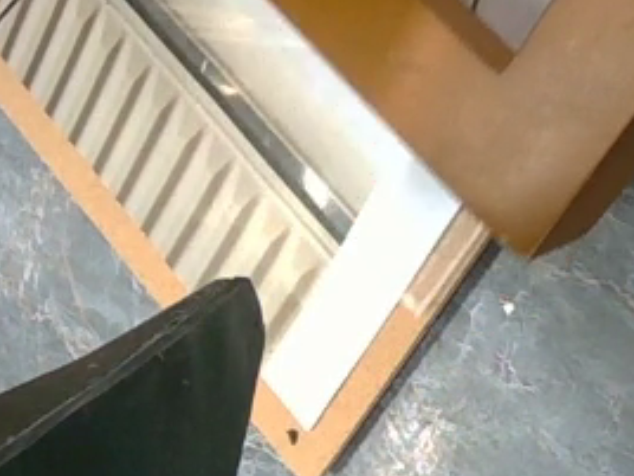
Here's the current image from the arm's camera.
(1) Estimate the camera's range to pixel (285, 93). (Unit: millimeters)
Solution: 204 millimeters
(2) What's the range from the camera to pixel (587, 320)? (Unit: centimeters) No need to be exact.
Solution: 17 centimeters
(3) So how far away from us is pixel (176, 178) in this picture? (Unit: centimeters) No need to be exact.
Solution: 23 centimeters
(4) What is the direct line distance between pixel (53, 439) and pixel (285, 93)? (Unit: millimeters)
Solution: 119 millimeters
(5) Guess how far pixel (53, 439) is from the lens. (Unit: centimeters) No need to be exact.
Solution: 10 centimeters
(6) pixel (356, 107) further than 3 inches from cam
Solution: yes
